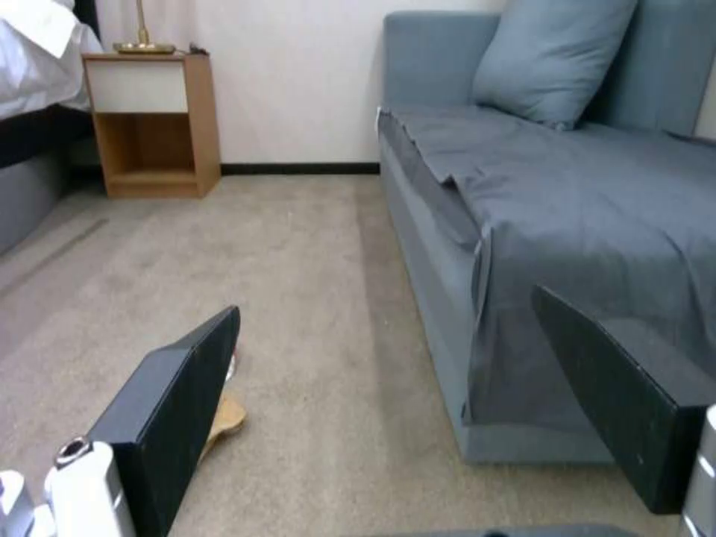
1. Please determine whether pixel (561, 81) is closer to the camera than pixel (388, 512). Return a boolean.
False
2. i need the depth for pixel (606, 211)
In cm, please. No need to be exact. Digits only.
49
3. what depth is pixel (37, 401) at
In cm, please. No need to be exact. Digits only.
67
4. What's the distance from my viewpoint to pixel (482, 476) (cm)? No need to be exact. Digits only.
58
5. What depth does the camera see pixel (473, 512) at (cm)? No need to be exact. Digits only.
53
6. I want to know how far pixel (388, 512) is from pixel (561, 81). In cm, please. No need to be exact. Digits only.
103
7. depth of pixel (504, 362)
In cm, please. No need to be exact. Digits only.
46
